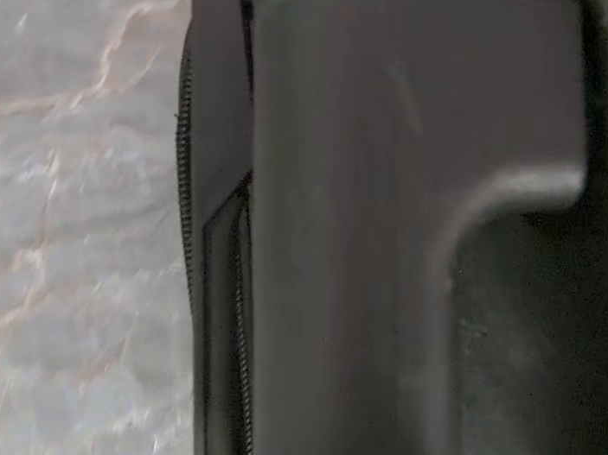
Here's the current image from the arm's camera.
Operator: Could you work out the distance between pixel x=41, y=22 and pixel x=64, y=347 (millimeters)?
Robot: 135 mm
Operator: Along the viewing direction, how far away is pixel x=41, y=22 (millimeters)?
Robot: 261 mm
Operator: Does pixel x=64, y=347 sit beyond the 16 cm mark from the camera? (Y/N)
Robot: Y
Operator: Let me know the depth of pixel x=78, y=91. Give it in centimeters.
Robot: 26.4 cm
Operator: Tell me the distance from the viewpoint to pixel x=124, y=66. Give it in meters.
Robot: 0.265 m
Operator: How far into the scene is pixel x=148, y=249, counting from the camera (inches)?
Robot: 10.6 in
